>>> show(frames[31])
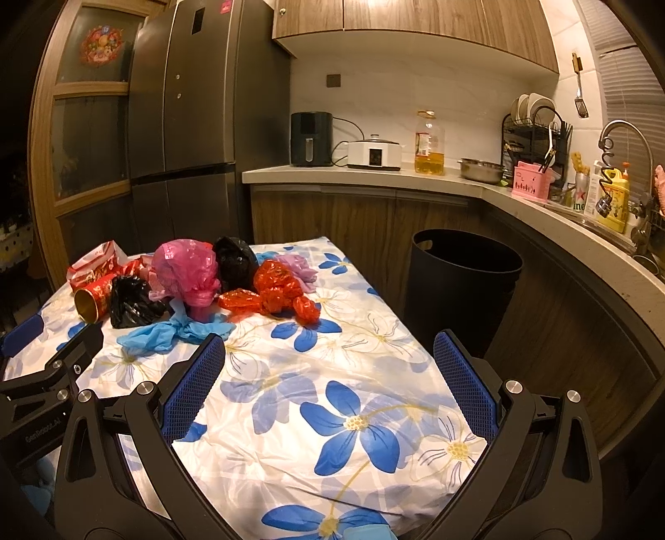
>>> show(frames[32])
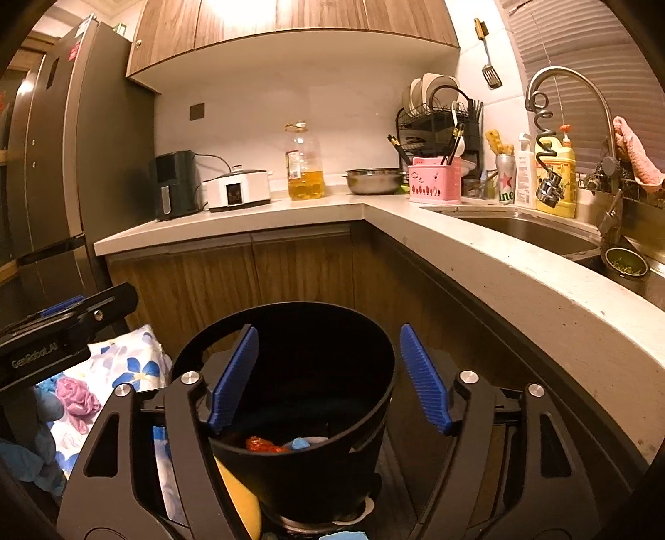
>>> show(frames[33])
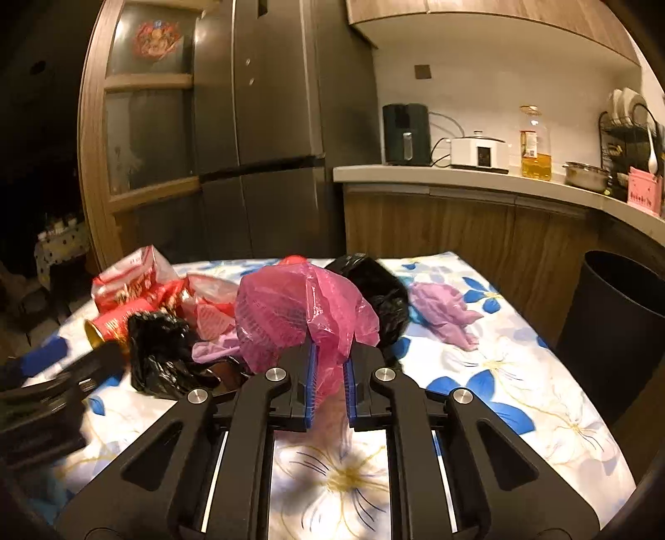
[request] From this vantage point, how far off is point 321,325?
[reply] 4.0 inches.
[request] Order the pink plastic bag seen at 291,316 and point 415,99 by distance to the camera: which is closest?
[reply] The pink plastic bag seen at 291,316.
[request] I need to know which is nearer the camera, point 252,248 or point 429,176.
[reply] Point 429,176.
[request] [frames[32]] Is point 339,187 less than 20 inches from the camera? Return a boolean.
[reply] False
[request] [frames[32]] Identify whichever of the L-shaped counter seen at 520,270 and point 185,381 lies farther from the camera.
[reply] The L-shaped counter seen at 520,270.
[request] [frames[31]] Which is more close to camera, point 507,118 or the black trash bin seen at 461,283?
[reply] The black trash bin seen at 461,283.
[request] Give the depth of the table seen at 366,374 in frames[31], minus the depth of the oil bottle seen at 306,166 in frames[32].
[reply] -28.6 inches.
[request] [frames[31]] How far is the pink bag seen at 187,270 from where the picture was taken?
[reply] 10.8 inches.
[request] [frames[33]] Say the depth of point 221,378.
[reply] 6.8 inches.
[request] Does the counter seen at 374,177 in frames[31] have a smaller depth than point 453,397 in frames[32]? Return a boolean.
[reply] False
